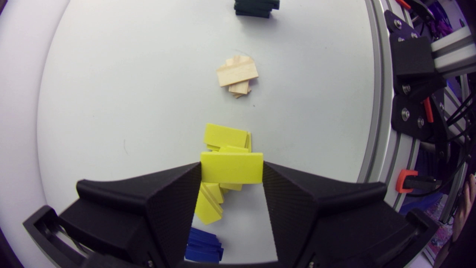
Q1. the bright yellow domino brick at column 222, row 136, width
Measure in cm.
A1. 1.9 cm

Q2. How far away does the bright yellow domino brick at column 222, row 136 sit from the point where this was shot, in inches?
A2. 6.5 in

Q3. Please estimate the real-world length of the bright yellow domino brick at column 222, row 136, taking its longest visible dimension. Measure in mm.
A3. 41 mm

